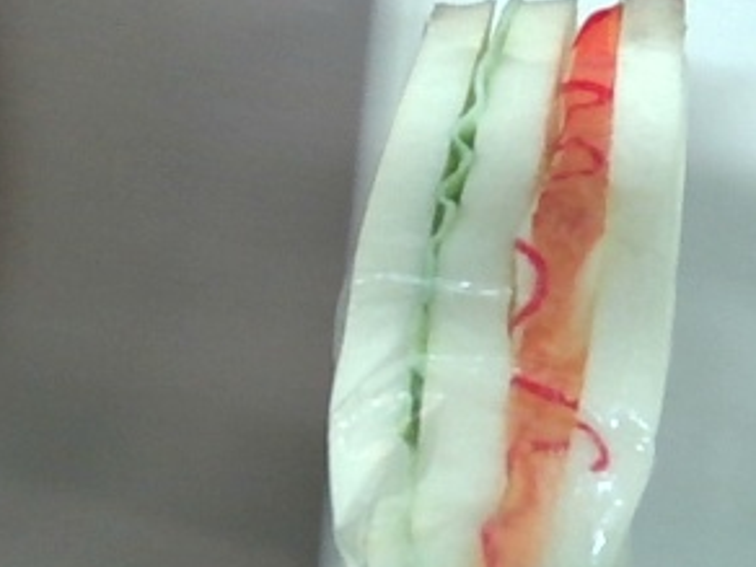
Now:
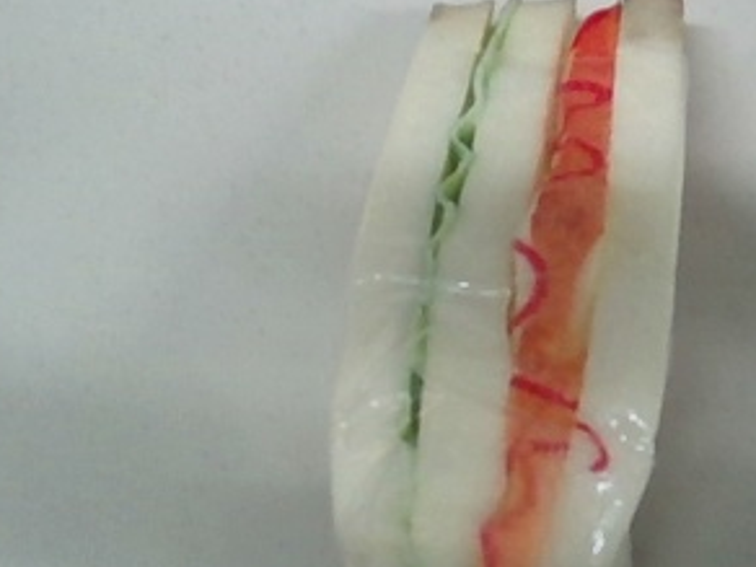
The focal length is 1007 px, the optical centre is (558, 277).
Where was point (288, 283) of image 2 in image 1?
out of view
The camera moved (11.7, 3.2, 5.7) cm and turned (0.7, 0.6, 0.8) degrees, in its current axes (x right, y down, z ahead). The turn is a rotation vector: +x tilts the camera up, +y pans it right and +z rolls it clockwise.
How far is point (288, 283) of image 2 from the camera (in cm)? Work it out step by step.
In image 1: out of view, so can't triangulate
Depth by eye ~ 22.1 cm
